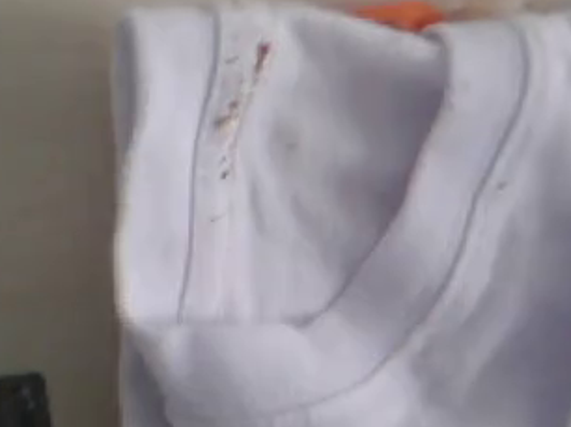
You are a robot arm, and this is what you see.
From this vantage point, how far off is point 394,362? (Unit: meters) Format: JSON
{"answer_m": 0.184}
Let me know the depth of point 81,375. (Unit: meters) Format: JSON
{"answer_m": 0.184}
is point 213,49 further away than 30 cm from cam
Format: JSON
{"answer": false}
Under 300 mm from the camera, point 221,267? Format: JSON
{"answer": true}
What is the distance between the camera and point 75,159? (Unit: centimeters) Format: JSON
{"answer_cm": 18.3}
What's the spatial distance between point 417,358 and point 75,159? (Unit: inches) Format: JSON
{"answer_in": 3.1}
